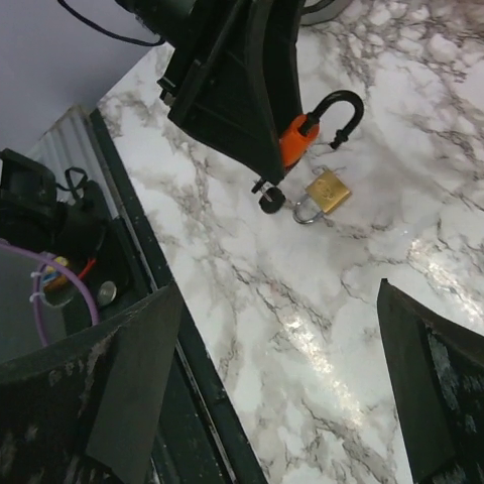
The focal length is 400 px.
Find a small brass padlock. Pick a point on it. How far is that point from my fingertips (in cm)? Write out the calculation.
Where the fingertips would meet: at (277, 296), depth: about 14.9 cm
Small brass padlock: at (328, 192), depth: about 37.6 cm
Ahead = object depth - fingertip depth = 37.6 - 14.9 = 22.7 cm
Right of the fingertips: about 3.8 cm
Down from the fingertips: about -6.9 cm
Distance = sqrt(ahead^2 + right^2 + down^2) = sqrt(22.7^2 + 3.8^2 + (-6.9)^2) = 24.0 cm
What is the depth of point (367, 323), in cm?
33.0
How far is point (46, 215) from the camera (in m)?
0.407
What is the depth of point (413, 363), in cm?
10.6
